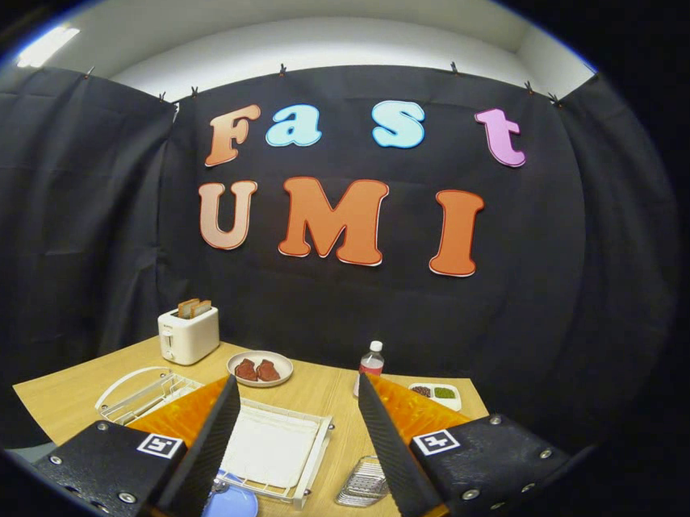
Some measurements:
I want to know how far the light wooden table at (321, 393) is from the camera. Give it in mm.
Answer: 588 mm
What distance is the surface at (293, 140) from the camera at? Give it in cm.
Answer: 85.1 cm
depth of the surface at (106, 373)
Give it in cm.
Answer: 41.5 cm
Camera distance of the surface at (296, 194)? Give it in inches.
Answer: 33.3 in
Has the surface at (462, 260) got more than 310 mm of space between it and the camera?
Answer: yes
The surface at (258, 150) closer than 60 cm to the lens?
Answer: no
